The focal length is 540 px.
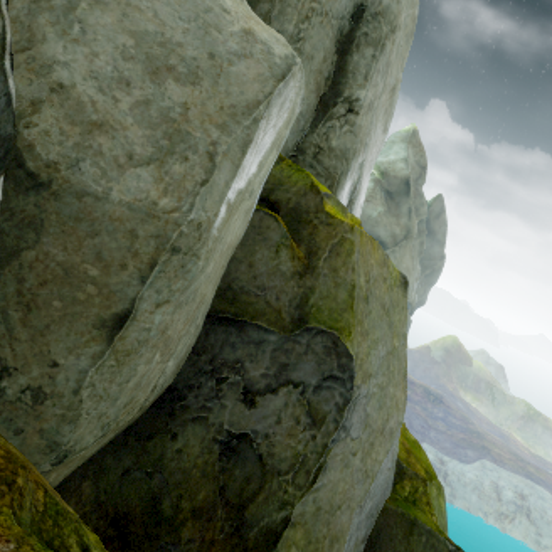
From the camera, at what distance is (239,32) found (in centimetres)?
533

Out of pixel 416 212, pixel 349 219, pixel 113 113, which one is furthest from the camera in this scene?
pixel 416 212

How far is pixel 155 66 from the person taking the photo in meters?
4.92

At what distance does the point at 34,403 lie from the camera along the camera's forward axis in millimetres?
5187

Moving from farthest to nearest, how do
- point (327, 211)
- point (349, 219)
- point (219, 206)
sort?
point (349, 219), point (327, 211), point (219, 206)

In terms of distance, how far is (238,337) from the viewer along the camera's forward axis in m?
8.54

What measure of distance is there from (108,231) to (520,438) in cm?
7716

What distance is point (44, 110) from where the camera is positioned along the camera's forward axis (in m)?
4.49

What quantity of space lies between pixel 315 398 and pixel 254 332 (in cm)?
153

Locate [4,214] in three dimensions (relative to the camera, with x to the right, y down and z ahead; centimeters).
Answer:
(-217, -53, 477)

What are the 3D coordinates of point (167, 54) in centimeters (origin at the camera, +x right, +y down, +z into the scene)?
(-96, -205, 498)

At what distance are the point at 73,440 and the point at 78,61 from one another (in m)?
3.38

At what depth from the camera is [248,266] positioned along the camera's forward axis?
863cm

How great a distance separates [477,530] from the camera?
44.6 m

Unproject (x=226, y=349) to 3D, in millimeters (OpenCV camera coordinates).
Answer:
(-679, 1071, 8541)

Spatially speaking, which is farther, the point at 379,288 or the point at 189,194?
the point at 379,288

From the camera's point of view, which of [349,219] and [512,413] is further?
[512,413]

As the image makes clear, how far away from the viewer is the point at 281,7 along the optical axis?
10049mm

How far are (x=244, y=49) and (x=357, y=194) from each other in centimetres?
984

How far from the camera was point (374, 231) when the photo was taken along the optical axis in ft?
194

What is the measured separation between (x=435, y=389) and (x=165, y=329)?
6500 cm

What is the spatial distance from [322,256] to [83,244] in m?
4.93

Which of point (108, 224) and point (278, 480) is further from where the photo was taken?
point (278, 480)
